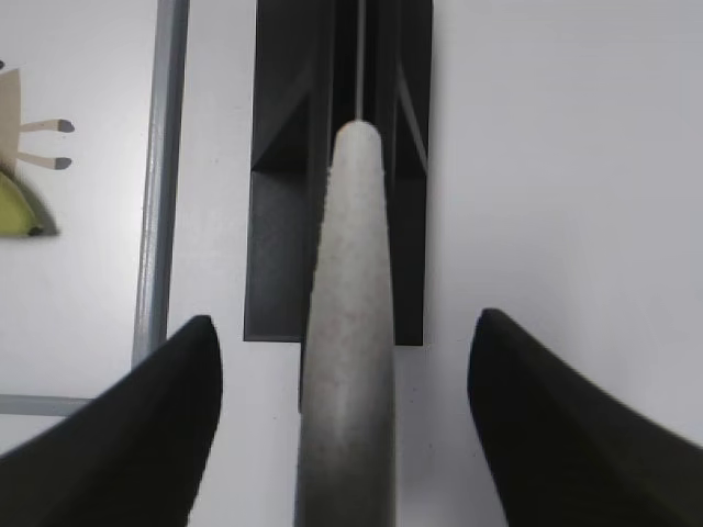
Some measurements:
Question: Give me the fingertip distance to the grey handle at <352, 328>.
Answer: I'd put it at 24 mm.

